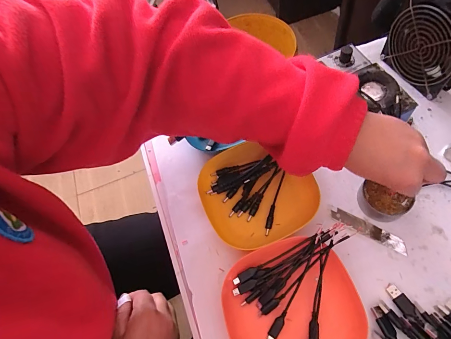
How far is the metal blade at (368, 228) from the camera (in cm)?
36.0
